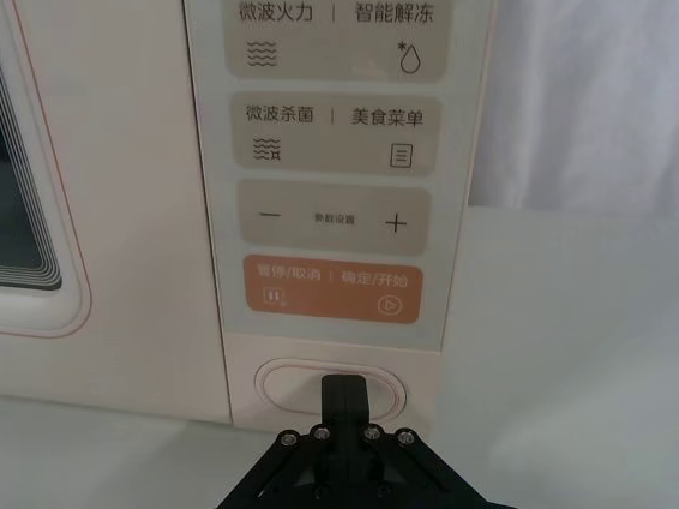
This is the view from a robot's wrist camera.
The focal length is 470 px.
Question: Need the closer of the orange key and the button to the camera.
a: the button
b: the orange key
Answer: b

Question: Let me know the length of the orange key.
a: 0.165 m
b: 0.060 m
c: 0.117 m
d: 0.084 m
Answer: b

